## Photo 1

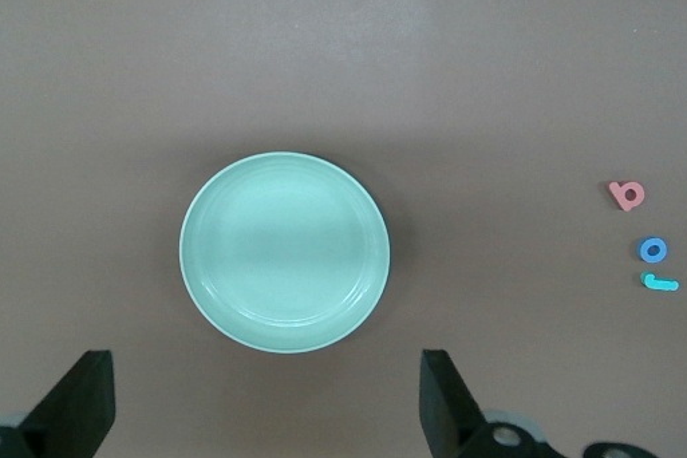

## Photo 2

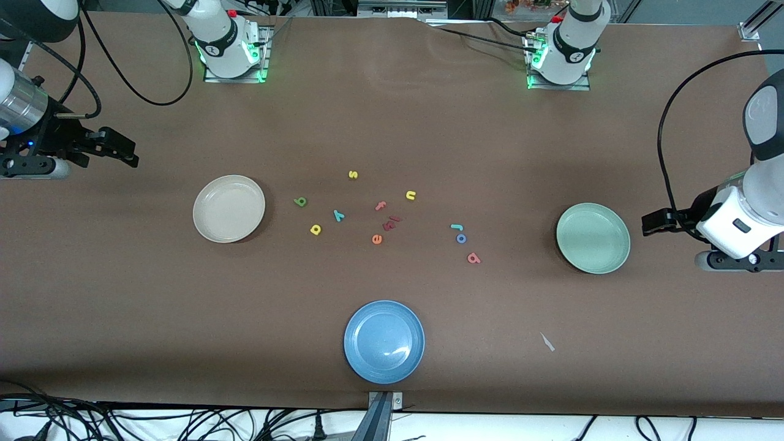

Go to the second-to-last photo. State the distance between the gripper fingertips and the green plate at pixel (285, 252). 34.9 cm
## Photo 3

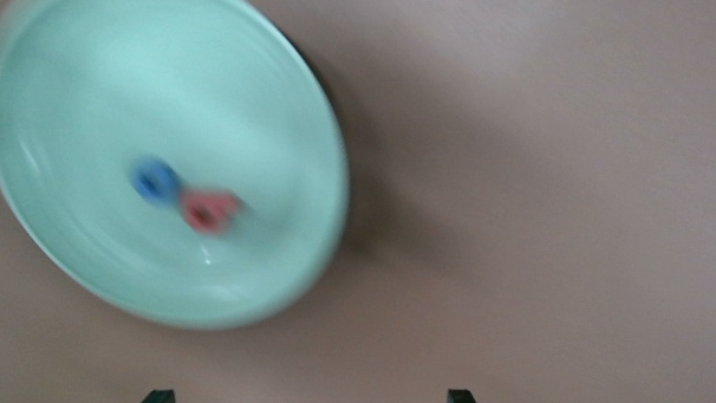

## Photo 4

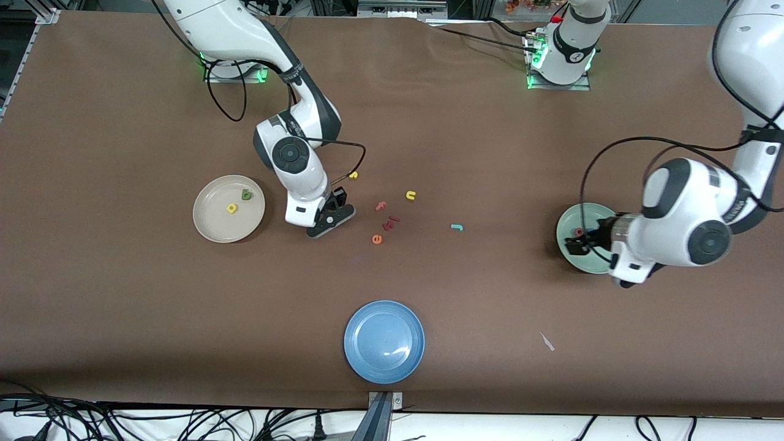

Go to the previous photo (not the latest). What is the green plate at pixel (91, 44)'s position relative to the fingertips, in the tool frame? left: 12.3 cm, up: 15.1 cm, forward: 9.0 cm
